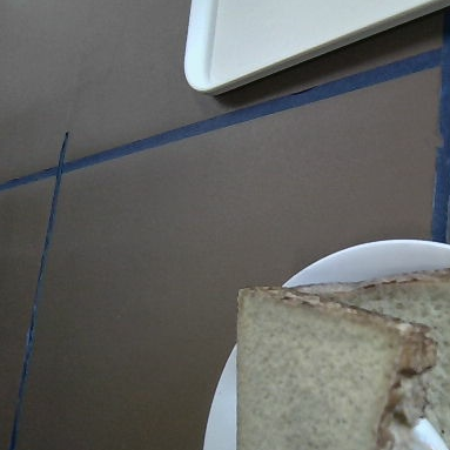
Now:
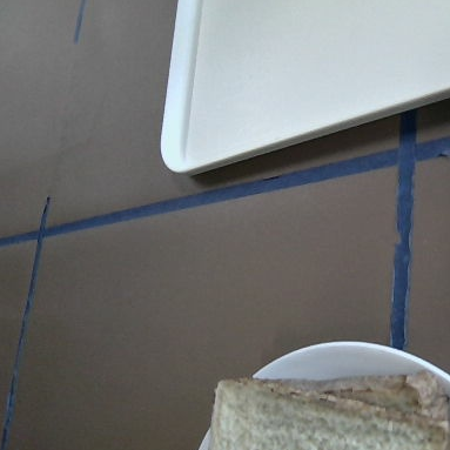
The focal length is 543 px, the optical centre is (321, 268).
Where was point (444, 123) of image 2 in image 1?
out of view
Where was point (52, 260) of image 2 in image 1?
[71, 194]
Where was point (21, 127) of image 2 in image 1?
[38, 65]
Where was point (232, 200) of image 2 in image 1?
[259, 117]
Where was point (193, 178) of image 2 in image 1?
[218, 98]
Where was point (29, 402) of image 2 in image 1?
[50, 336]
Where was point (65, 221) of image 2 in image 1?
[84, 154]
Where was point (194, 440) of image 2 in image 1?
[220, 361]
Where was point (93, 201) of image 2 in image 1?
[113, 132]
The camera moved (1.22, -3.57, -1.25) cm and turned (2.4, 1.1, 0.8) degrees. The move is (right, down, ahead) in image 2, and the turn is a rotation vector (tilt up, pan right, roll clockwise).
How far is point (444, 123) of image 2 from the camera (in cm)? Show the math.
Match in image 1: out of view, so can't triangulate
Depth by eye ≈ 27.5 cm
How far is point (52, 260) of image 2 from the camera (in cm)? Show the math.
Match in image 1: (71, 194)
Lens distortion: small
With the camera's turn undone = (71, 194) rotated by (-2.4, -1.1, -0.8) degrees = (59, 220)
Parallax in y = 220 - 260 = -40 px
Pixels from centre = 220 - 268 = -48 px
Depth = (focal length · move down - pixels from centre · move ahead) / parallax = (543 · (-3.57) - (-48) · (-1.25)) / (-40) = (-1938.51 - 60) / (-40) = -1998.51 / (-40) = 50.0 cm
